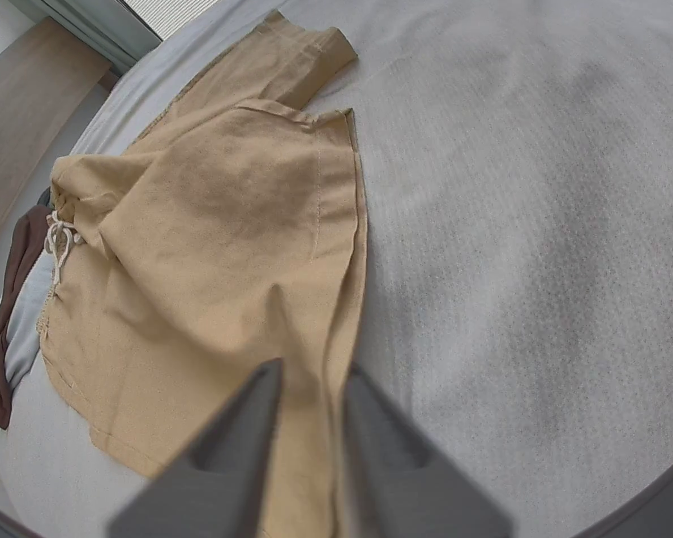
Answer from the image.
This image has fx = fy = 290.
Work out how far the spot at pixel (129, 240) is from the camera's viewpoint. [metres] 0.132 metres.
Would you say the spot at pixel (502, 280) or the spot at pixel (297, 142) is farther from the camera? The spot at pixel (297, 142).
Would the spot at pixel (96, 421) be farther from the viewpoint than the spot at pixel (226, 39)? No.
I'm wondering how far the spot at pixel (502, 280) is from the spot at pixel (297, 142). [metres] 0.117 metres.
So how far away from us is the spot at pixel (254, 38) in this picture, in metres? 0.279 metres.
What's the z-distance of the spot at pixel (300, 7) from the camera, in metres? 0.274 metres.
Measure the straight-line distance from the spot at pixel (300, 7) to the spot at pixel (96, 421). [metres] 0.485 metres.
